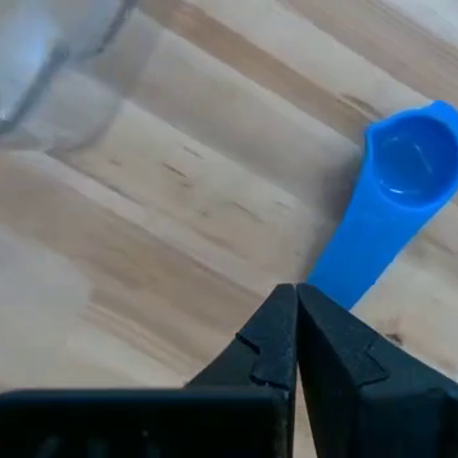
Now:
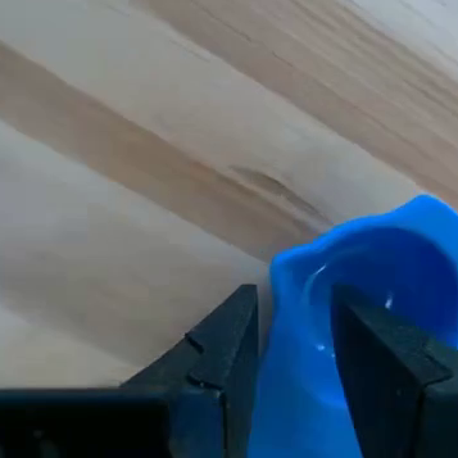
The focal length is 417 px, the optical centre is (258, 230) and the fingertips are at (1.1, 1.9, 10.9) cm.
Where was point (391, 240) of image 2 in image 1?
[421, 128]
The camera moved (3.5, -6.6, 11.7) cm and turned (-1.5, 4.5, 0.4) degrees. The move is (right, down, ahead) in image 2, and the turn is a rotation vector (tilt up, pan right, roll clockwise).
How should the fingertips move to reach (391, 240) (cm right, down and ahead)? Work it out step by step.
Match in image 1: (421, 128)
Lens distortion: small
Corrected for the turn = (421, 128) rotated by (1.5, -4.5, -0.4) degrees = (385, 118)
Disparity in y = 118 - 240 = -122 px
Pixels from centre = 118 - 230 = -112 px
Depth = (focal length × move down - pixels from centre × move ahead) / disparity = (417 × (-6.6) - (-112) × 11.7) / (-122) = (-2752.2 - (-1310.4)) / (-122) = -1441.8 / (-122) = 11.8 cm
Right of the camera = (x - centre x) × depth / focal length = (391 - 258) × 11.8 / 417 = 3.8 cm
Down from the camera = (y - centre y) × depth / focal length = (240 - 230) × 11.8 / 417 = 0.3 cm
From the fingertips = (right, down, depth) - fingertips = (3.8, 0.3, 11.8) - (1.1, 1.9, 10.9) = (2.7, -1.6, 0.9) cm
If I closed now, would that point be between the fingertips? maybe
